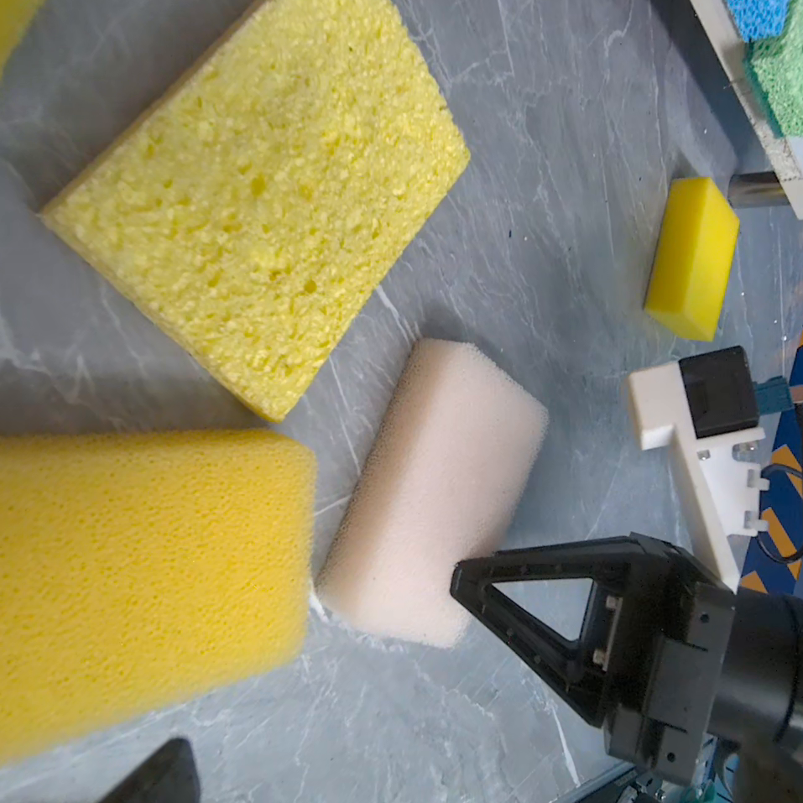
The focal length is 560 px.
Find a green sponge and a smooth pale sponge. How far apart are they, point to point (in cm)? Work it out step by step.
Green sponge: pixel (787, 64), depth: about 27.2 cm
Smooth pale sponge: pixel (440, 487), depth: about 22.7 cm
Gap in the image plane: about 25.0 cm
Depth gap = 27.2 - 22.7 = 4.5 cm
Total distance = sqrt(gap in the image plane^2 + depth gap^2) = sqrt(25.0^2 + 4.5^2) = 25.4 cm
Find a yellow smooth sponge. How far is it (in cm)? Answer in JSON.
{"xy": [27, 588], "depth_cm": 12.9}
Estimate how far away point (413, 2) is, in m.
0.205
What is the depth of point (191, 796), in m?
0.092
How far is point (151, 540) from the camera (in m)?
0.148
